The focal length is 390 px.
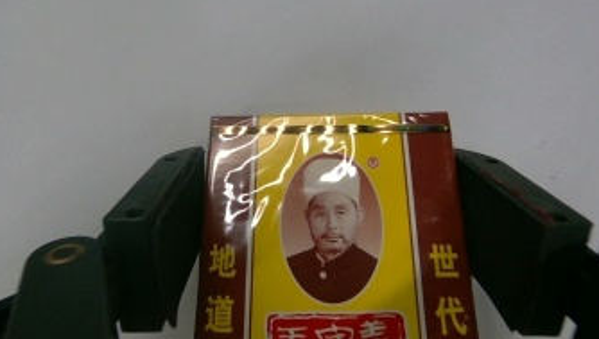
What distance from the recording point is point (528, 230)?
6.7 cm

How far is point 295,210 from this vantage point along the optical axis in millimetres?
90

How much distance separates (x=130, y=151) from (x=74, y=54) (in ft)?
0.146

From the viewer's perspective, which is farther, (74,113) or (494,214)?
(74,113)

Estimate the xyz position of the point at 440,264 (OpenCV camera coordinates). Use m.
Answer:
(0.030, 0.020, 0.085)

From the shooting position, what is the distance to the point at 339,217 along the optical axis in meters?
0.090

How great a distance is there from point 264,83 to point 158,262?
0.076 meters

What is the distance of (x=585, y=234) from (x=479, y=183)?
0.019 m

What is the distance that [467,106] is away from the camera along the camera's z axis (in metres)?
0.122

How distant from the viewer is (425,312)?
8.3cm

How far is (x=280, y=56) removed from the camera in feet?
0.426

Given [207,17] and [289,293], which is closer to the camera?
[289,293]

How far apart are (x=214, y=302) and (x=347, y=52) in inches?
3.53

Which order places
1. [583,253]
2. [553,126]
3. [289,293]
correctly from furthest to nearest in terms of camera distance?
[553,126]
[289,293]
[583,253]

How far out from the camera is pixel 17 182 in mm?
119

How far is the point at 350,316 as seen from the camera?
8.3cm

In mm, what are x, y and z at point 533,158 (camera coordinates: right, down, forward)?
(69, -3, 117)

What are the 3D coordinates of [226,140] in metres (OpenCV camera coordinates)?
(-0.016, -0.006, 0.085)

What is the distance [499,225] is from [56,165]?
0.124m

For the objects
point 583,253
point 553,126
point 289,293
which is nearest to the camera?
point 583,253

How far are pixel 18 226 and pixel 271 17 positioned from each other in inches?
4.14

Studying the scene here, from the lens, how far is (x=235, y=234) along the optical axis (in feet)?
0.265

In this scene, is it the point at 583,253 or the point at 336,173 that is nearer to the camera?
the point at 583,253
